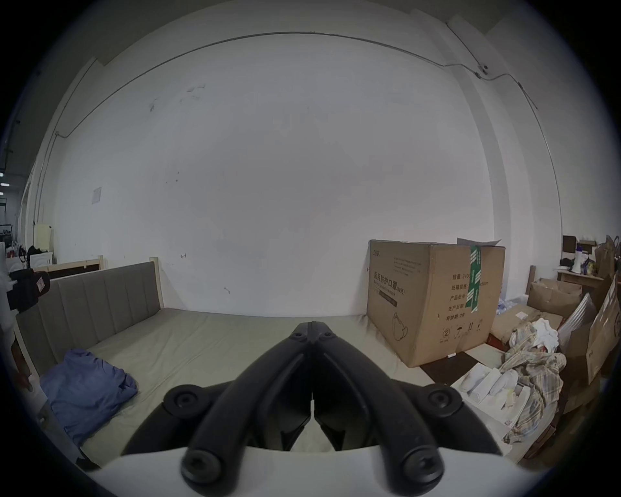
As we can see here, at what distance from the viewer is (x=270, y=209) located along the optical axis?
3.621 feet

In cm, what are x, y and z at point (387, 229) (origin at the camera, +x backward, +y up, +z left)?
(-114.4, 12.5, -51.2)

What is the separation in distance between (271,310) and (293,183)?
0.82m

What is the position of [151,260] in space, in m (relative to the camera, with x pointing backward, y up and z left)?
(-1.020, -0.085, 1.172)

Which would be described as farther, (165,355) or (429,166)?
(429,166)

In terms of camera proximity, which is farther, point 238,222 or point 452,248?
point 238,222

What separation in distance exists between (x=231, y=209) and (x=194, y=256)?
0.41 m

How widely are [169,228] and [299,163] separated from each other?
3.375 ft

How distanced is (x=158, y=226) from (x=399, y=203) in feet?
5.72

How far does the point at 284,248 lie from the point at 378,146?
95.5cm

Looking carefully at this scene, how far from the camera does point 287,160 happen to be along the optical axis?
1.09m

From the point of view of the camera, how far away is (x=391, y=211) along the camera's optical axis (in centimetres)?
113.5

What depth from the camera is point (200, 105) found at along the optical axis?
102.5 cm

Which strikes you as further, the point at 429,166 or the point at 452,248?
the point at 429,166

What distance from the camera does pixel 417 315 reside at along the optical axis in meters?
0.59

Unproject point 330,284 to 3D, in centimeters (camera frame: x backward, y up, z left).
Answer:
(-114.7, -23.0, -13.0)

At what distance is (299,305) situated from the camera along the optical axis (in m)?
1.14

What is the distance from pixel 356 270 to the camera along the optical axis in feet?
3.78

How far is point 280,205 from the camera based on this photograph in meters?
1.10

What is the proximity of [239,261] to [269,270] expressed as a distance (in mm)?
202

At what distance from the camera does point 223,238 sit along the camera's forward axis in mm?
1096
